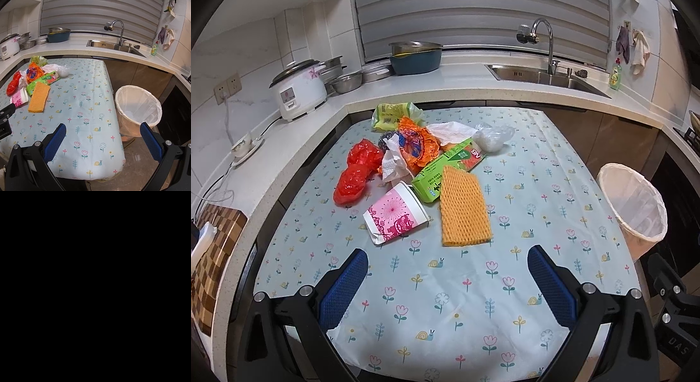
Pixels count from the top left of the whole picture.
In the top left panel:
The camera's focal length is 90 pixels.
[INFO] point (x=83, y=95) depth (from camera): 342 mm
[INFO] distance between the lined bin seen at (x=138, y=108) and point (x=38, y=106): 528 mm
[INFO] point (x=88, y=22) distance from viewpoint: 879 mm
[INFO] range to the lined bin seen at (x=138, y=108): 519 mm
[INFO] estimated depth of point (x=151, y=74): 751 mm
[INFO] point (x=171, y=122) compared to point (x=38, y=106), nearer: point (x=38, y=106)
